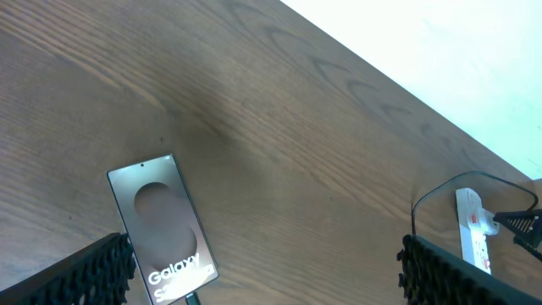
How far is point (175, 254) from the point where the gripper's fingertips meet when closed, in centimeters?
25.4

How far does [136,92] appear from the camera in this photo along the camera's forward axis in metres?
0.358

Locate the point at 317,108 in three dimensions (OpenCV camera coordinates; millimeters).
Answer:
(81, -82, 508)

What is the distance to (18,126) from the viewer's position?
0.286m

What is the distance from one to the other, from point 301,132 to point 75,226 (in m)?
0.336

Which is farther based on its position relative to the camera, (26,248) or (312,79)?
(312,79)

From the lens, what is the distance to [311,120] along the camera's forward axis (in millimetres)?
491

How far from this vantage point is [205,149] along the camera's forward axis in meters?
0.379

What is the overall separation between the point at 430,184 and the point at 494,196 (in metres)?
0.285

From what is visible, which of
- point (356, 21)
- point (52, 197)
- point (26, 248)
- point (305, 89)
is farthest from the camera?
point (356, 21)

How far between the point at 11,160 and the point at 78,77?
0.117 m

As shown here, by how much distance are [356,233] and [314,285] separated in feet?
0.392

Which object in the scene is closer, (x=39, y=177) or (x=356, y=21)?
(x=39, y=177)

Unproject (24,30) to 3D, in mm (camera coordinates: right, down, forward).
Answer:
(-290, -144, 319)

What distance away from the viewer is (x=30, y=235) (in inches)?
10.37

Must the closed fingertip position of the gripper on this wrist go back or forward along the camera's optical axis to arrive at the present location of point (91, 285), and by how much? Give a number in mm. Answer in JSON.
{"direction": "back", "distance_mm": 21}

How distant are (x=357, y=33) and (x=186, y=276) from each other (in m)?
0.555

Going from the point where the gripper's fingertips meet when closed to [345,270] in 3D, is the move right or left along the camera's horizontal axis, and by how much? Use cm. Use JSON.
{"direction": "right", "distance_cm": 11.4}

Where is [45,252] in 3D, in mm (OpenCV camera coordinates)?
(-221, 97, 265)

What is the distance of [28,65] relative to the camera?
0.309 metres

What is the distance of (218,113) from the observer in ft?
1.331

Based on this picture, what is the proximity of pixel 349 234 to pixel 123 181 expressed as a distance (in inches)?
13.49

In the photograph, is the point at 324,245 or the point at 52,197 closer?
the point at 52,197

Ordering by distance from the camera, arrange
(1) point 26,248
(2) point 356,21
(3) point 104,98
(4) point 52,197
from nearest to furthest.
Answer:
1. (1) point 26,248
2. (4) point 52,197
3. (3) point 104,98
4. (2) point 356,21

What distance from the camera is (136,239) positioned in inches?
11.72

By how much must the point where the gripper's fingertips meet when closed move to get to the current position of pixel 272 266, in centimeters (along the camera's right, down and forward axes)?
(0.0, 11.9, 27.6)

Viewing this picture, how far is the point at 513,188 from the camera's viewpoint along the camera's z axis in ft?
2.643
